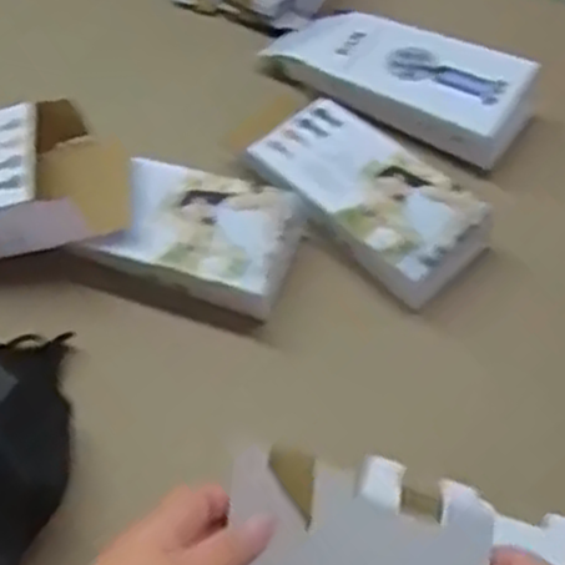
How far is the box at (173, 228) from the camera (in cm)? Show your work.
Endpoints: (72, 245), (269, 314)
Physical span ≈ 17.1 cm
Span in pixels = √((269 - 72)² + (314 - 245)²) = 209 px
Focal length ≈ 950 px
Distance from the camera = focal length · physical span / span in pixels = 950 · 17.1 / 209 = 77.7 cm
